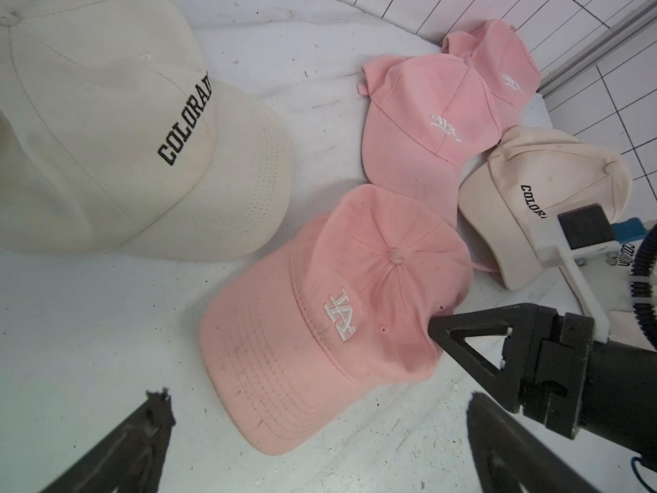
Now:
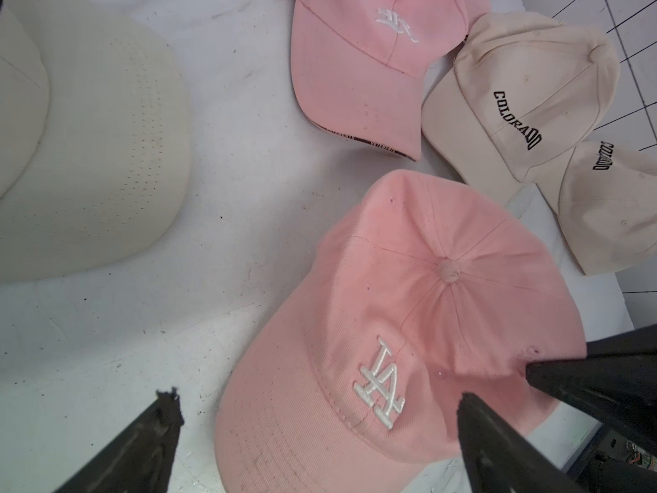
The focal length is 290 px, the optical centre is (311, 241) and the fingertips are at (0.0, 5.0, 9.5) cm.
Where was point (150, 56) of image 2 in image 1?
[274, 128]
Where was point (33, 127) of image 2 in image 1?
[204, 163]
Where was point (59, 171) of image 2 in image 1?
[211, 192]
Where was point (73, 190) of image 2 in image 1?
[216, 205]
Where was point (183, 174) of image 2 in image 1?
[284, 207]
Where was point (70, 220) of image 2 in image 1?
[210, 224]
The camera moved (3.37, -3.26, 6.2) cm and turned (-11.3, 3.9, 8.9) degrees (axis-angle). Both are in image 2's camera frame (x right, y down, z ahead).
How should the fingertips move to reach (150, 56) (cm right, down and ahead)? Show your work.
In image 1: (274, 128)
Lens distortion: small
With the camera's turn undone = (274, 128) rotated by (11.3, -3.9, -8.9) degrees = (225, 64)
Parallax in x = 225 - 150 = 75 px
Pixels from centre = 225 - 311 = -86 px
Depth = (focal length * move right - pixels from centre * move ahead) / parallax = (290 * 3.37 - (-86) * 6.2) / 75 = (977.3 - (-533.2)) / 75 = 1510.5 / 75 = 20.1 cm
Right of the camera ~ -11.3 cm
Down from the camera ~ -12.1 cm
From the fingertips = (right, down, depth) - fingertips = (-11.3, -12.1, 20.1) - (0.0, 5.0, 9.5) = (-11.3, -17.1, 10.6) cm
Between the fingers? no
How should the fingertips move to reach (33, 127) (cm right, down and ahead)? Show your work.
In image 1: (204, 163)
Lens distortion: small
With the camera's turn undone = (204, 163) rotated by (11.3, -3.9, -8.9) degrees = (155, 116)
Parallax in x = 155 - 33 = 122 px
Pixels from centre = 155 - 311 = -156 px
Depth = (focal length * move right - pixels from centre * move ahead) / parallax = (290 * 3.37 - (-156) * 6.2) / 122 = (977.3 - (-967.2)) / 122 = 1944.5 / 122 = 15.9 cm
Right of the camera ~ -15.4 cm
Down from the camera ~ -5.8 cm
From the fingertips = (right, down, depth) - fingertips = (-15.4, -5.8, 15.9) - (0.0, 5.0, 9.5) = (-15.4, -10.8, 6.4) cm
Between the fingers? no
